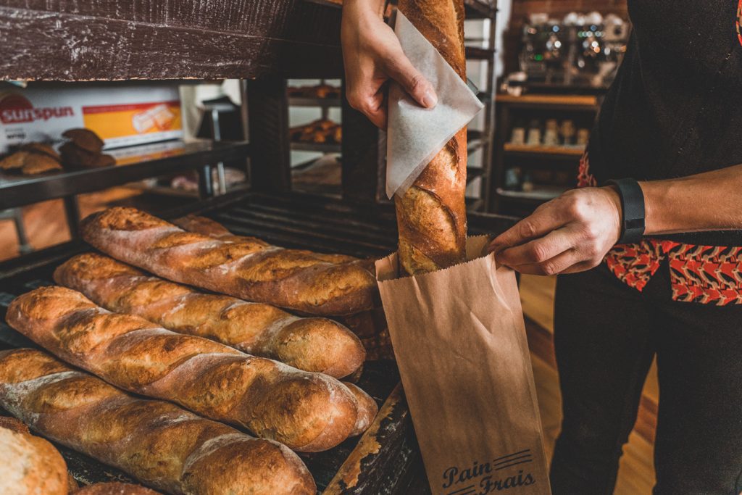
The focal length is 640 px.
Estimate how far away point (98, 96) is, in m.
1.595
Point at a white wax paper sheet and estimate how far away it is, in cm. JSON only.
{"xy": [419, 120], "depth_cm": 67.6}
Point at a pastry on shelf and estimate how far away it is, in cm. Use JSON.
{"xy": [84, 151], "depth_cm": 133.2}
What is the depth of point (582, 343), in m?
0.920
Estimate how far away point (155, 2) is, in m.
0.634
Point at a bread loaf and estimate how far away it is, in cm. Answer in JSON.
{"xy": [190, 369], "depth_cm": 69.6}
